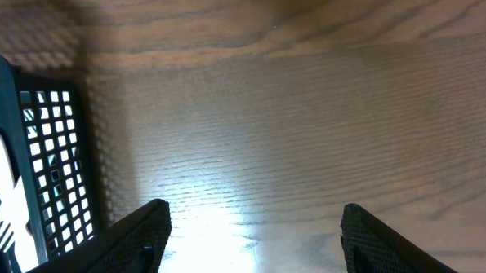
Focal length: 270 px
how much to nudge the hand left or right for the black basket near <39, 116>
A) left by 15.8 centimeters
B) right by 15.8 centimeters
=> A
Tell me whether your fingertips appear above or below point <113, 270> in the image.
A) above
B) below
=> A
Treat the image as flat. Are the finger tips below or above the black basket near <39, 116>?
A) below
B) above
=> A
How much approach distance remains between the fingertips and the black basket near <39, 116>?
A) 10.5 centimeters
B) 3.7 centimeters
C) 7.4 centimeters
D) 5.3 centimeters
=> A
